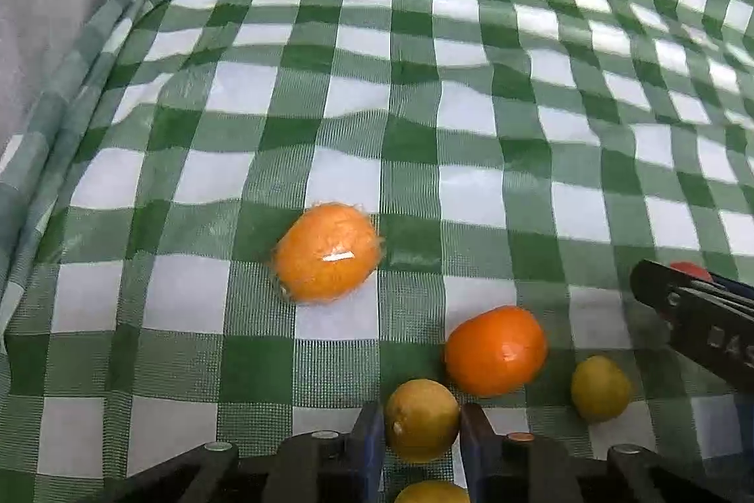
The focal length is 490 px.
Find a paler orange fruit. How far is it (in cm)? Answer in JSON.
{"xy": [327, 253], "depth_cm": 17.6}
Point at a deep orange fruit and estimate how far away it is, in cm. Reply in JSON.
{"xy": [496, 350], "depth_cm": 17.0}
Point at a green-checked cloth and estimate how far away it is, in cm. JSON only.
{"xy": [505, 133], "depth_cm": 25.7}
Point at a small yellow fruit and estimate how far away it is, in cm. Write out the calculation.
Position in the image: (422, 428)
Edges: (420, 379), (425, 463)
Apparent size = √((425 - 420)² + (463 - 379)²) = 84 px
Physical size ≈ 2.6 cm
Depth = focal length × physical size / apparent size = 490 × 2.6 / 84 = 15.2 cm
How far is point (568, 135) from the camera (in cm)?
26.7
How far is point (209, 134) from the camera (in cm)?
21.4
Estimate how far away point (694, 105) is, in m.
0.322
